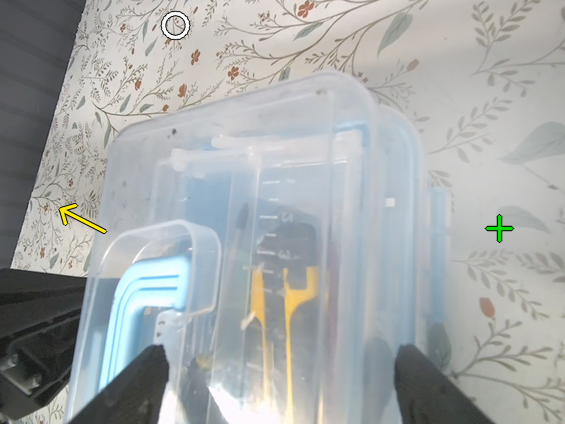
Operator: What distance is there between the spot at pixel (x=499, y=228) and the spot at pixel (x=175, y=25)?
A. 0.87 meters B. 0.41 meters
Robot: B
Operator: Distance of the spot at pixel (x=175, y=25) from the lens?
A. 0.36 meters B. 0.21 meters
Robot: A
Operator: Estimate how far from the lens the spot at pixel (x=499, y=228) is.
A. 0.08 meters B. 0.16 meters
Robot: B
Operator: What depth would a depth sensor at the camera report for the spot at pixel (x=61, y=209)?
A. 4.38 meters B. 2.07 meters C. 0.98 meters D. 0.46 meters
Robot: D
